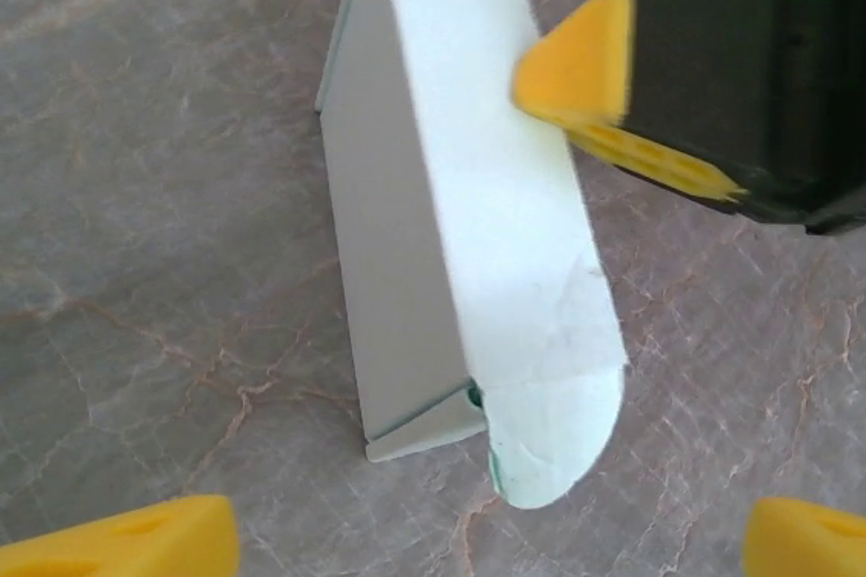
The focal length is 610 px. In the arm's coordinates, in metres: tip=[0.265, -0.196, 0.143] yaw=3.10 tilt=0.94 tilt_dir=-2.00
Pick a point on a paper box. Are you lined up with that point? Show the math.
Paper box: pixel (489, 225)
Where the gripper would land if lowered vertically: (315, 541)
Gap right in the picture ≈ 0.015 m
Gap up in the picture ≈ 0.072 m
Picture right, in the arm's axes = (cos(yaw), sin(yaw)) = (cos(3.10), sin(3.10)) = (-0.999, 0.042)
Picture up, in the arm's axes = (-sin(yaw), cos(yaw)) = (-0.042, -0.999)
Move = gap right × picture right + gap up × picture up = 0.015 × (-0.999, 0.042) + 0.072 × (-0.042, -0.999) = (-0.018, -0.071) m
Goal = tip + move = (0.265, -0.196) + (-0.018, -0.071) = (0.247, -0.267) m
Length of the move = √((-0.018)² + (-0.071)²) = 0.073 m
Lined up (within 0.02 m)? 0.073 ≥ 0.02, so no
